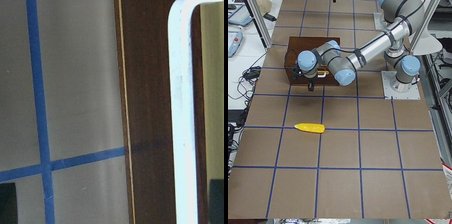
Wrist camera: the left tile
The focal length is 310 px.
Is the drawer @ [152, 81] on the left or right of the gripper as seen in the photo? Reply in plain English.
Horizontally, the drawer @ [152, 81] is offset from the gripper to the right.
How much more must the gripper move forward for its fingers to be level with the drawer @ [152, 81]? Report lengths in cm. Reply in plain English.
Along where the gripper points, the separation between its tips and the drawer @ [152, 81] is 12.6 centimeters.
